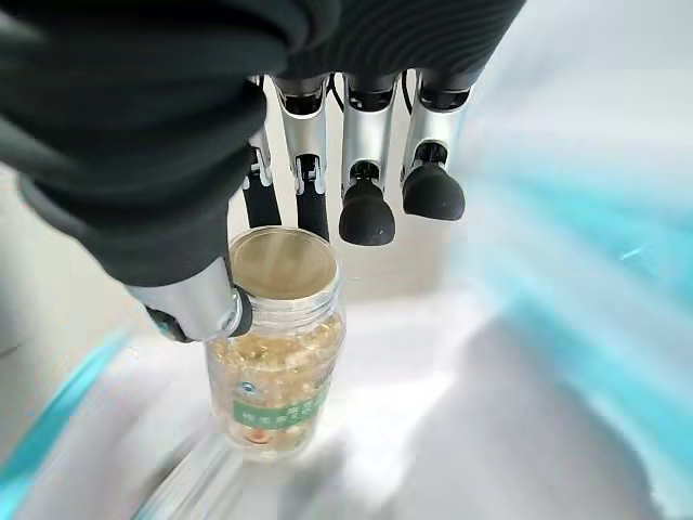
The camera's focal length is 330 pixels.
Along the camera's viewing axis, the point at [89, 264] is 59cm out.
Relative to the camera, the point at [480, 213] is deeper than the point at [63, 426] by 8cm.
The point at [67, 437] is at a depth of 26cm.
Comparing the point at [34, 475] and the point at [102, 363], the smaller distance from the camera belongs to the point at [34, 475].
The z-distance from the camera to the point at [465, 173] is 37cm.
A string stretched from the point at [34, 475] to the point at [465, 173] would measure 45cm.
